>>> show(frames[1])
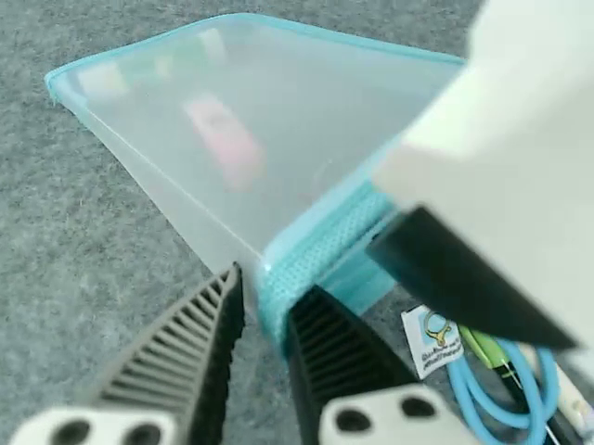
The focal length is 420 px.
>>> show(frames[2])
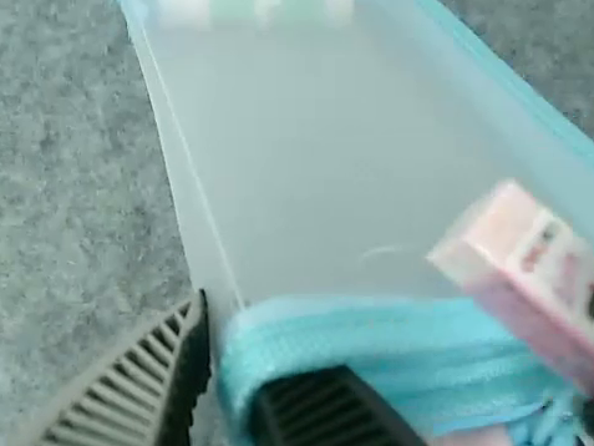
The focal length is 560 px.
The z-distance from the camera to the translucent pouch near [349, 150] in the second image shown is 20.4 cm.
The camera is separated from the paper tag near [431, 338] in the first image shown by 18.3 cm.
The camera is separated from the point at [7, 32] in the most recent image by 21.1 cm.
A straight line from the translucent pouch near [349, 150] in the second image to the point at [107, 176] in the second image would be 8.5 cm long.
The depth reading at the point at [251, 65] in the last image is 22.2 cm.
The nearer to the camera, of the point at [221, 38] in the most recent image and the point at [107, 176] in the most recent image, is the point at [107, 176] in the most recent image.
